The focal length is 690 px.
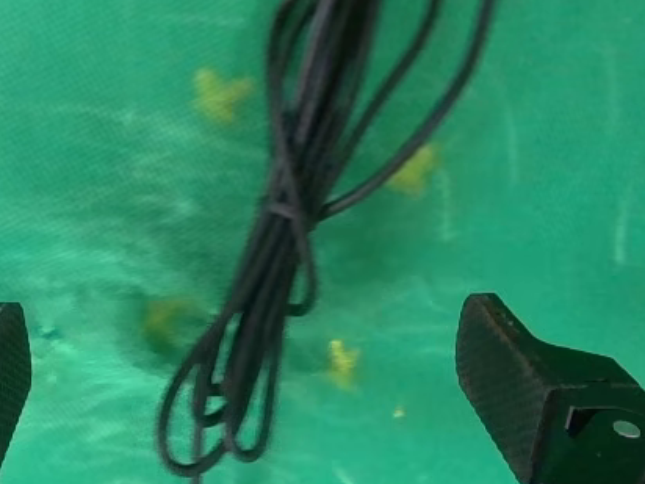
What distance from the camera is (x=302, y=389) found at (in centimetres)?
20.6

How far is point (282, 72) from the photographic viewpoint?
173 mm

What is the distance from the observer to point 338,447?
0.22 m

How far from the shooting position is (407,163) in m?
0.20

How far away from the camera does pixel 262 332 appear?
16.9 cm

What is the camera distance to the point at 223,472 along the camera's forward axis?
0.21 m

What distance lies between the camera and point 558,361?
5.07 inches

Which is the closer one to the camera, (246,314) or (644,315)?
(246,314)

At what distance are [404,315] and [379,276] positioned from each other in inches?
0.61

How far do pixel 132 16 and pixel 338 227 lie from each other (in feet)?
0.26

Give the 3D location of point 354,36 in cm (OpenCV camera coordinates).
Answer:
(0.7, -4.7, 16.5)

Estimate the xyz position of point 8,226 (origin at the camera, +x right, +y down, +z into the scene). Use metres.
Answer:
(-0.081, -0.004, 0.166)

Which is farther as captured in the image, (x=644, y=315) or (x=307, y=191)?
(x=644, y=315)

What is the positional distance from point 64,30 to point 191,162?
0.04 metres

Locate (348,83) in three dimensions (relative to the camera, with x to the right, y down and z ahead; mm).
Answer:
(5, -37, 168)

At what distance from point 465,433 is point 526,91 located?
0.349 feet

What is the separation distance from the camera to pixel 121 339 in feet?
0.60

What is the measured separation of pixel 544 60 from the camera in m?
0.20

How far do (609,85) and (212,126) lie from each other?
0.361ft

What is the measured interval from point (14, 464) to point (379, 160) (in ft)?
0.45
